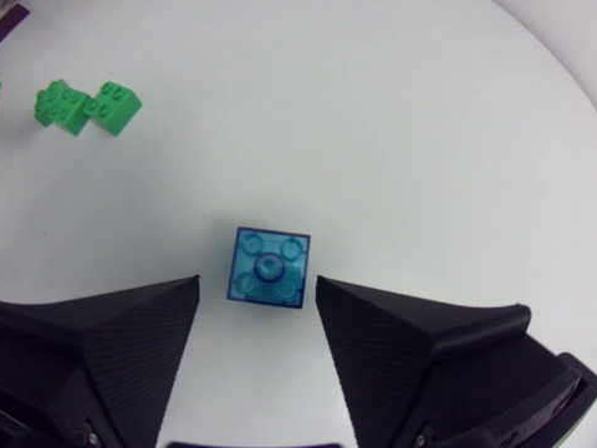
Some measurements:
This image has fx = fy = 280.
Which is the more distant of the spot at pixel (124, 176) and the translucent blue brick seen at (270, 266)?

spot at pixel (124, 176)

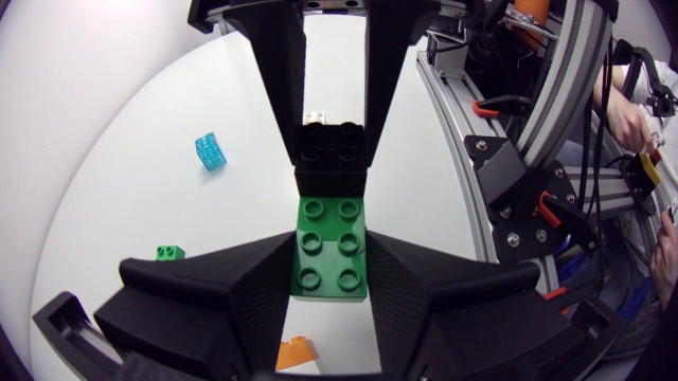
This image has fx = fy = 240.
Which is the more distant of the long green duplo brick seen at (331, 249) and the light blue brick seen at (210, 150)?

light blue brick

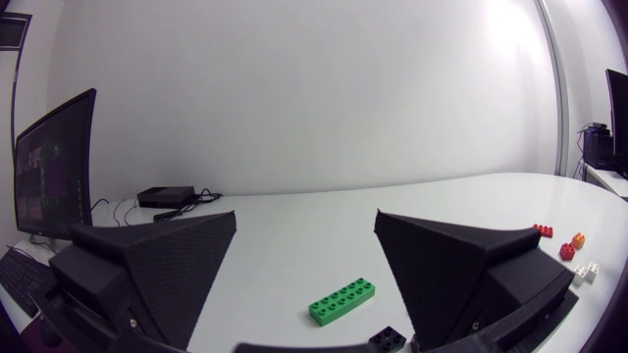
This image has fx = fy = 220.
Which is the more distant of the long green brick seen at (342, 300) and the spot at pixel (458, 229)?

long green brick seen at (342, 300)

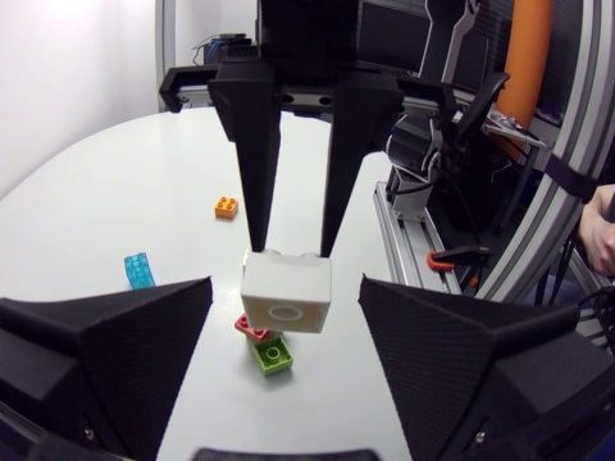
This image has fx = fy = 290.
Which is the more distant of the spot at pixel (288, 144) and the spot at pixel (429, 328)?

spot at pixel (288, 144)

